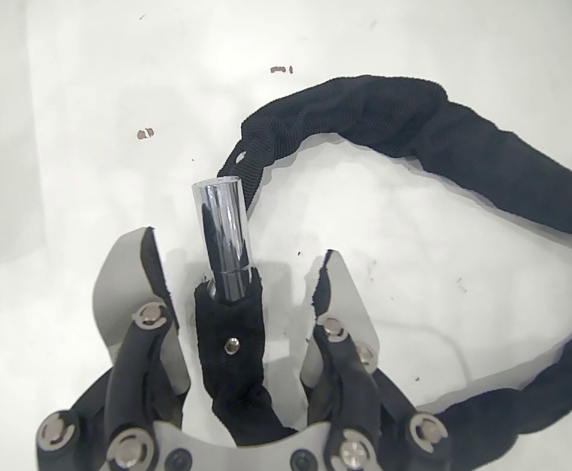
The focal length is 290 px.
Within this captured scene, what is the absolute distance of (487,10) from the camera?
0.171 metres

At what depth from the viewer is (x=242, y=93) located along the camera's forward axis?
158 mm

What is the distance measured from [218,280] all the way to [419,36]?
0.545 feet

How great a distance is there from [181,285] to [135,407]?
0.267 feet

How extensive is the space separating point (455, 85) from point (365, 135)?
2.37 inches

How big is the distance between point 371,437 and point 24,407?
167 millimetres

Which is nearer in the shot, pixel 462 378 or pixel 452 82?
pixel 462 378

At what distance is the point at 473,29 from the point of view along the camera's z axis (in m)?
0.168

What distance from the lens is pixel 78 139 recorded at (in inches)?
5.94

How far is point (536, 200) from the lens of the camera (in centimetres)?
13.8

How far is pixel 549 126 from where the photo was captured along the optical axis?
0.158 metres

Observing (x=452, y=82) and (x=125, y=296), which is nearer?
(x=125, y=296)

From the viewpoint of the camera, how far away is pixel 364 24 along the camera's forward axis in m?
0.167

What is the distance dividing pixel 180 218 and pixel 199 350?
66 millimetres

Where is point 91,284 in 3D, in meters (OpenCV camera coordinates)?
(-0.099, 0.024, 0.136)

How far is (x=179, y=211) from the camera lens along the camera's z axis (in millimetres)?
145

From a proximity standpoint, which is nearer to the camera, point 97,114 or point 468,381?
point 468,381

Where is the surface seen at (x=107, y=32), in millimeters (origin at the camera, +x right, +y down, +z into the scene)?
(-105, -122, 164)

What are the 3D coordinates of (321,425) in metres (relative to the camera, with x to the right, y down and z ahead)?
(0.008, 0.043, 0.064)

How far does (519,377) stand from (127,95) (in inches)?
9.48

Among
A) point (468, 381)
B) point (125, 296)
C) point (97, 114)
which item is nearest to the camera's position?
point (125, 296)

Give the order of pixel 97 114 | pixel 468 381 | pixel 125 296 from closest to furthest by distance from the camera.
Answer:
pixel 125 296 → pixel 468 381 → pixel 97 114

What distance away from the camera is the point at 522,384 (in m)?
0.135
